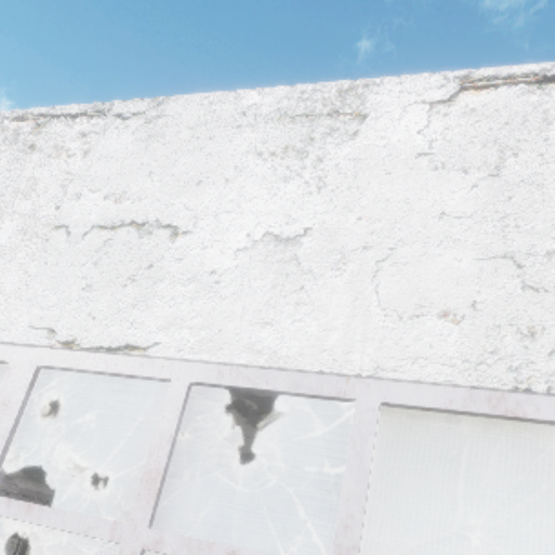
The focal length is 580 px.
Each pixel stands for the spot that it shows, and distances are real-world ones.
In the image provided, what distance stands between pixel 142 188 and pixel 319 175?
5.04ft

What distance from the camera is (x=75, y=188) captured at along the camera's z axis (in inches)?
212

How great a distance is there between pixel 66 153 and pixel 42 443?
11.2 m

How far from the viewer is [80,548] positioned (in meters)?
21.1

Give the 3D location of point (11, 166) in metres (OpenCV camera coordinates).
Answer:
(-2.67, -1.10, 5.78)

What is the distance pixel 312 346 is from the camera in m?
3.95

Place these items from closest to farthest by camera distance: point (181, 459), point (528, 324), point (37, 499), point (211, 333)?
point (528, 324) < point (211, 333) < point (181, 459) < point (37, 499)

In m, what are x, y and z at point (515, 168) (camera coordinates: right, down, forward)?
(1.63, -0.72, 4.54)

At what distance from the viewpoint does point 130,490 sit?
17.2 meters

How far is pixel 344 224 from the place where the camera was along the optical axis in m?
4.53

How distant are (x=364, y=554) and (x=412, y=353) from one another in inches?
632

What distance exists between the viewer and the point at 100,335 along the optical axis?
4328 millimetres

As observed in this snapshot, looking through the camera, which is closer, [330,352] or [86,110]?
[330,352]

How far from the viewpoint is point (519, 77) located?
5.08 metres

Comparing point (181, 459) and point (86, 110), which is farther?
point (181, 459)

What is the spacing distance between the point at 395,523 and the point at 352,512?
1150cm

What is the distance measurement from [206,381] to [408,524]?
11384 mm

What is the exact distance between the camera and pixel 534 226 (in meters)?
4.22

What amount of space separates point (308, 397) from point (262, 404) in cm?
552

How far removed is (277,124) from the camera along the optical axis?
5.33 m

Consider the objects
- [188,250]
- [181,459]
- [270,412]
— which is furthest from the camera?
[181,459]

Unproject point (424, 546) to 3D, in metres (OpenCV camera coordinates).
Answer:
(3.85, 7.08, 14.99)

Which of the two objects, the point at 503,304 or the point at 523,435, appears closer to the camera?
the point at 503,304
